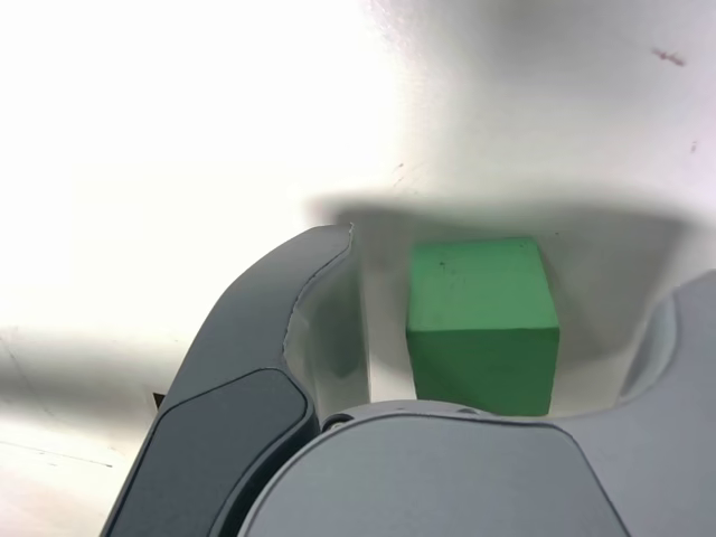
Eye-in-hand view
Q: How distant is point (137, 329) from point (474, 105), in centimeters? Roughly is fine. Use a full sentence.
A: In the real scene, point (474, 105) and point (137, 329) are separated by 17 cm, point to point.
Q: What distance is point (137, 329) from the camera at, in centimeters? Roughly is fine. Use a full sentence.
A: From the viewpoint of this photo, point (137, 329) is 20 cm away.
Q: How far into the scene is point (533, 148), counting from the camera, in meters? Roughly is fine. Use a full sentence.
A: Along the camera's viewing axis, point (533, 148) is 0.12 m out.
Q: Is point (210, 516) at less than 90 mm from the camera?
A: yes
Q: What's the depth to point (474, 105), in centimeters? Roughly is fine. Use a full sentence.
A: Point (474, 105) appears at a camera distance of 12 cm.
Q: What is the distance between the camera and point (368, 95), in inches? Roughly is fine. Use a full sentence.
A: Relative to the camera, point (368, 95) sits at a depth of 5 in.
